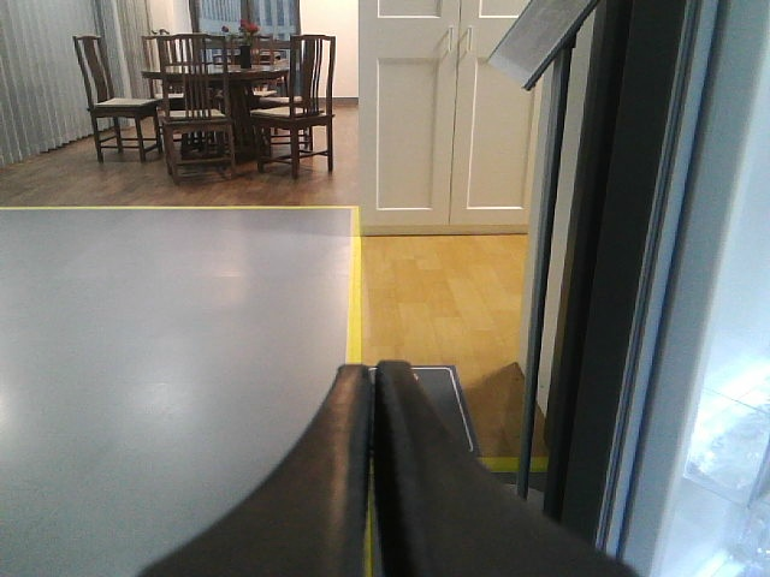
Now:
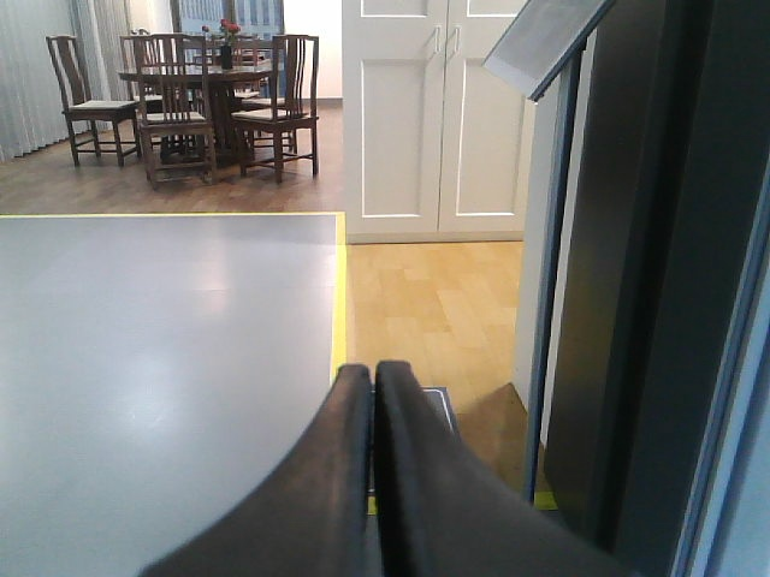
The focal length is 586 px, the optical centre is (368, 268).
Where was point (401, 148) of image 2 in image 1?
[414, 144]
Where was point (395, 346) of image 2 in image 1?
[407, 329]
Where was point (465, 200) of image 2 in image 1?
[475, 194]
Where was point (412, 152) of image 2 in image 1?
[424, 147]
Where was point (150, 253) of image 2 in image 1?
[175, 241]
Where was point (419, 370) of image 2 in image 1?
[429, 353]
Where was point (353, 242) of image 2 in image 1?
[367, 234]
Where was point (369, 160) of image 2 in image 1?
[384, 155]
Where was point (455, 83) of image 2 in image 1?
[467, 81]
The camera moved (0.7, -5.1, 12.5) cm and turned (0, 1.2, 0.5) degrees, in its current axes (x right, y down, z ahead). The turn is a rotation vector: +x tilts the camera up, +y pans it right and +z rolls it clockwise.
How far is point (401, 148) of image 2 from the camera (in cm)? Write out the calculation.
Same point in image 1: (414, 144)
Lens distortion: small
Corrected for the turn = (414, 144) rotated by (0, -1.2, -0.5) degrees = (401, 144)
Disparity in y = 144 - 148 = -4 px, too small to triangulate
Depth ≈ 308.7 cm
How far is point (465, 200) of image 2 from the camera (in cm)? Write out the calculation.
Same point in image 1: (475, 194)
Lens distortion: small
Corrected for the turn = (475, 194) rotated by (0, -1.2, -0.5) degrees = (462, 193)
Disparity in y = 193 - 200 = -7 px, too small to triangulate
Depth ≈ 322.5 cm
